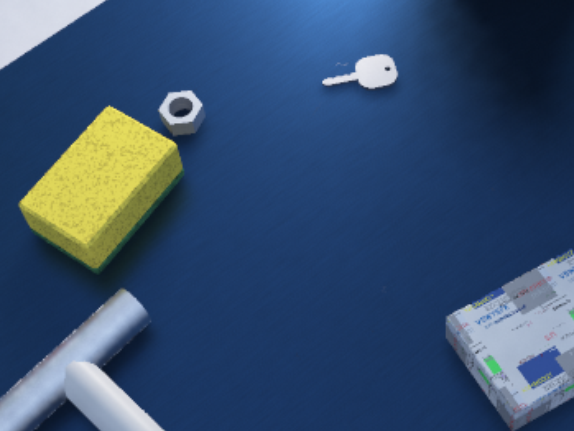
Q: How far back from the lens is the box at column 543, row 339 in meters? Return JSON.
A: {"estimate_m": 0.711}
Q: What's the camera depth reading for pixel column 489, row 53 in meters? Return JSON.
A: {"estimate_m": 0.849}
Q: Estimate the real-world distance between the nut at column 178, row 104 and the box at column 543, row 339. (in meters) Return JSON.
A: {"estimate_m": 0.290}
Q: What's the distance to the nut at column 178, row 104 from the camera position in meters? Return JSON.
A: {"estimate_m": 0.843}
Q: Could you work out the distance between pixel column 66, row 194 and pixel column 489, row 53 in meters? Return JSON.
A: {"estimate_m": 0.297}
